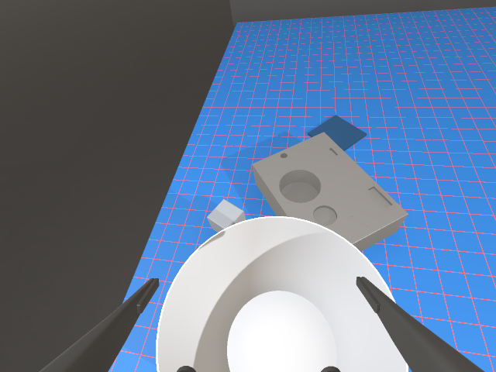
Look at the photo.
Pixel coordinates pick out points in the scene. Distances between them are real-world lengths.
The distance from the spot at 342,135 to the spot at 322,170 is 12 cm.
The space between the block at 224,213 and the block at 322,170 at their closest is 4 cm.
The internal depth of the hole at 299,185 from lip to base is 3 cm.
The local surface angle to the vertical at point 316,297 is 18°.
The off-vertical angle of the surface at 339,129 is 90°.
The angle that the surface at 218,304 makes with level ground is 77°.
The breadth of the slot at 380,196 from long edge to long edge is 1 cm.
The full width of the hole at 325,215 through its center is 3 cm.
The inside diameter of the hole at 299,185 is 5 cm.
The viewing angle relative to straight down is 37°.
